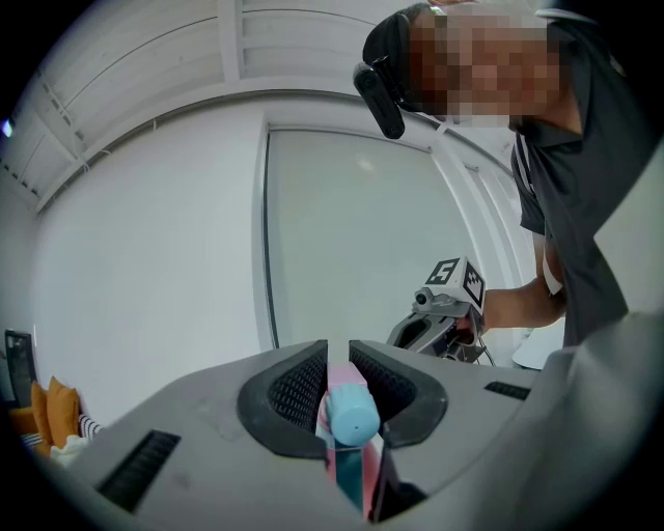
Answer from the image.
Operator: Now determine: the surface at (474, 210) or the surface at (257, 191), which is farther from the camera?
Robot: surface at (474, 210)
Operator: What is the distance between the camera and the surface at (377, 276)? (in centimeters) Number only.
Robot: 76.5
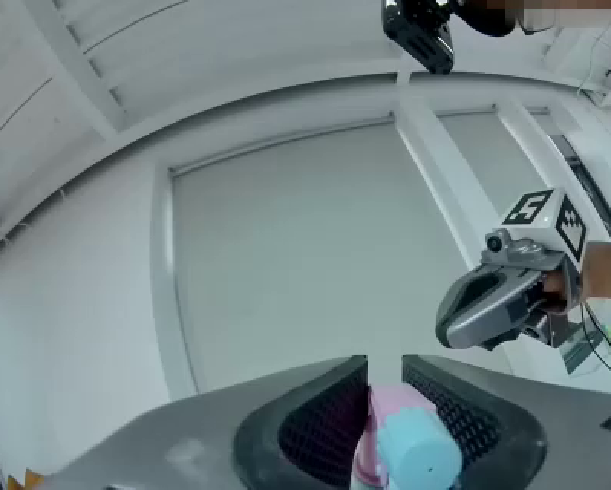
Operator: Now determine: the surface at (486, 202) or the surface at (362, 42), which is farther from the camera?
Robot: surface at (362, 42)
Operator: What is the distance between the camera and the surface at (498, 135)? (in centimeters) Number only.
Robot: 126.1
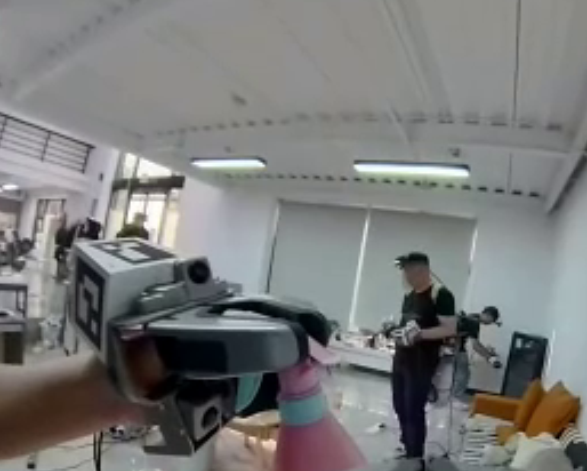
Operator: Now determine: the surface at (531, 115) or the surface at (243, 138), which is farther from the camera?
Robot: surface at (243, 138)
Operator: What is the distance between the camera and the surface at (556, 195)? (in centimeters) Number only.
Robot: 297.7
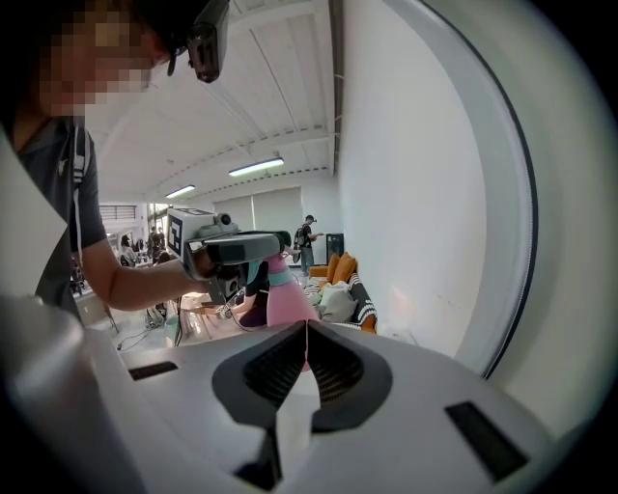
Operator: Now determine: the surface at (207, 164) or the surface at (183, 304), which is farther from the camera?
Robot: surface at (207, 164)
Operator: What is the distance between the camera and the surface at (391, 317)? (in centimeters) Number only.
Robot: 61.2
